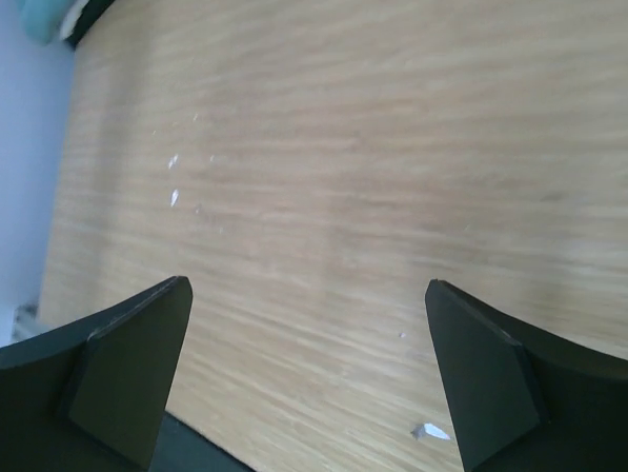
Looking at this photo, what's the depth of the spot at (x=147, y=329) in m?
approximately 0.111 m
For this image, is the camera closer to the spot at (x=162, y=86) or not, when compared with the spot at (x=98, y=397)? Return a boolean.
false
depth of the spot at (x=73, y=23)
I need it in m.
approximately 0.621 m
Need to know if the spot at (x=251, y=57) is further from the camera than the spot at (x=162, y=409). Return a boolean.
true
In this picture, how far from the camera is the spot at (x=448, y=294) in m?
approximately 0.126 m
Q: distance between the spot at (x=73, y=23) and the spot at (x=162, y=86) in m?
approximately 0.270 m
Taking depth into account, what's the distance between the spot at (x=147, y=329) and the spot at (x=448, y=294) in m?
approximately 0.088 m
